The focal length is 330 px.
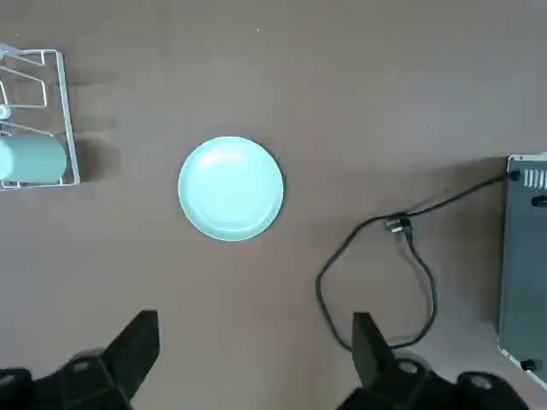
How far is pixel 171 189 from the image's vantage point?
1.974ft

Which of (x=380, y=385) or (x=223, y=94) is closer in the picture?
(x=380, y=385)

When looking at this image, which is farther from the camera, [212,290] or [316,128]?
[212,290]

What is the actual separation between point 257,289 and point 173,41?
1.526ft

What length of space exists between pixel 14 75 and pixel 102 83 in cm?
15.4

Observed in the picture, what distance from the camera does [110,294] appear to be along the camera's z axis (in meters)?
0.637

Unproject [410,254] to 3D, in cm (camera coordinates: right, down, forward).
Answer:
(25.5, 8.5, 62.2)

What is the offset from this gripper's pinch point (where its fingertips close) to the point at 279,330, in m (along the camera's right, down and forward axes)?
(0.018, 0.185, 0.492)

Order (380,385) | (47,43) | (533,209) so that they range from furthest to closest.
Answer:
(47,43), (533,209), (380,385)

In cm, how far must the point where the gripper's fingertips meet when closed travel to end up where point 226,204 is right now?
44.9

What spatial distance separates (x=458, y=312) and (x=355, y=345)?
0.620 meters

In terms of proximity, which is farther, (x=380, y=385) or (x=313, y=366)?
(x=313, y=366)

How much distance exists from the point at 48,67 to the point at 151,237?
34.0cm

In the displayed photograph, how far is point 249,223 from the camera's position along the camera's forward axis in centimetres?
59.9

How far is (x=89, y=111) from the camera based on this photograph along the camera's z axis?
1.898 ft

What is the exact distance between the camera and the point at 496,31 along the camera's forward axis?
0.554m

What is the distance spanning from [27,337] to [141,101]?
520 mm

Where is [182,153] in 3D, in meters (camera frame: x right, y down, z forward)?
(-0.165, -0.101, 0.591)

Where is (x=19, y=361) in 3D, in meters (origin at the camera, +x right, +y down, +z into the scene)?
(-0.514, 0.306, 0.662)

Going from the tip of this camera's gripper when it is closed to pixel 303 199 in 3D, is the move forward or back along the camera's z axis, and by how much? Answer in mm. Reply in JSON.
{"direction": "forward", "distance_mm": 448}

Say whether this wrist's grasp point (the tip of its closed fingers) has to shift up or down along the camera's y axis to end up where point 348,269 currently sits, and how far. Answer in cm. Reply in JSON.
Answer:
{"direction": "down", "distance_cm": 6.3}

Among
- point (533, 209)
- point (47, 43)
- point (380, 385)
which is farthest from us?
point (47, 43)

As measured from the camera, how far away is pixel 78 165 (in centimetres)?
59.3

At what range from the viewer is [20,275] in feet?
2.074

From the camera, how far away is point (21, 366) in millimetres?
663

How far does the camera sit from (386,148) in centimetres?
58.8

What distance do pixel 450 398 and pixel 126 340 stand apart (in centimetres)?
10.2
